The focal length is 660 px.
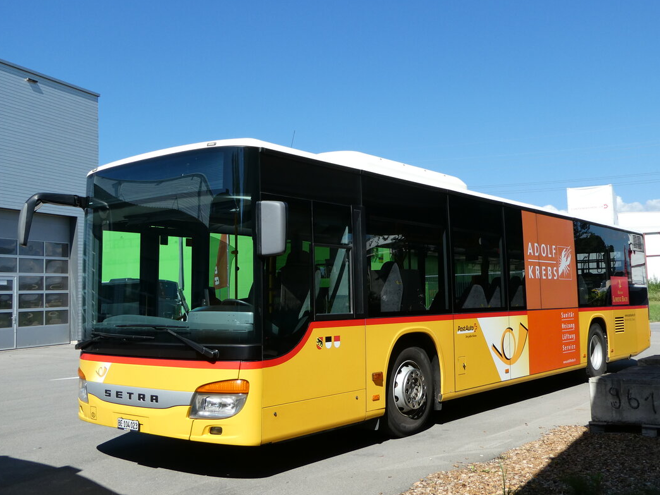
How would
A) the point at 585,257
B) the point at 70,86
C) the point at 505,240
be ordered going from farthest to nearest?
the point at 70,86 > the point at 585,257 > the point at 505,240

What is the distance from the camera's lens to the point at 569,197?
54418 mm

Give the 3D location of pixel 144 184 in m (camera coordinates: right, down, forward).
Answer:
(-1.81, -0.61, 6.47)

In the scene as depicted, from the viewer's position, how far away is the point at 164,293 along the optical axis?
6.14m

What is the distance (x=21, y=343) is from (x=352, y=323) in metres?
19.3

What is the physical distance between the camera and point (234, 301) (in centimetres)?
568

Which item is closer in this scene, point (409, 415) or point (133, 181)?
point (133, 181)

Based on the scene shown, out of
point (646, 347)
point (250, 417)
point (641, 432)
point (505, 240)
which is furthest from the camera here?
point (646, 347)

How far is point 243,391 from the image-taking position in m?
5.56

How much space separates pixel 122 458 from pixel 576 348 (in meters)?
7.93

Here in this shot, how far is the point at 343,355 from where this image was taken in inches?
261

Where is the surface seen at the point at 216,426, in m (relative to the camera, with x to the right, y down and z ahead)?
(-0.96, 1.52, 5.63)

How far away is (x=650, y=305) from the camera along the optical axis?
1937 inches

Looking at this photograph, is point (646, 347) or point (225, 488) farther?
point (646, 347)

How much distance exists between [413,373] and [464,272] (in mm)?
1791

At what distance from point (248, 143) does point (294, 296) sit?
1454mm

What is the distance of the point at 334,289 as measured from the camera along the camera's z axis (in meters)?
6.69

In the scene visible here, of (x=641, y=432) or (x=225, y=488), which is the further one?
(x=641, y=432)

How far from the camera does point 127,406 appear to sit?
6.16 metres

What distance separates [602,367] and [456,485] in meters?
8.37

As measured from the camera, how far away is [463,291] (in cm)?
877

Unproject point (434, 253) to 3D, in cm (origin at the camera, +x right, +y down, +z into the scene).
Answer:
(131, 8, 831)

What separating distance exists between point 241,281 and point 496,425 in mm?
4327
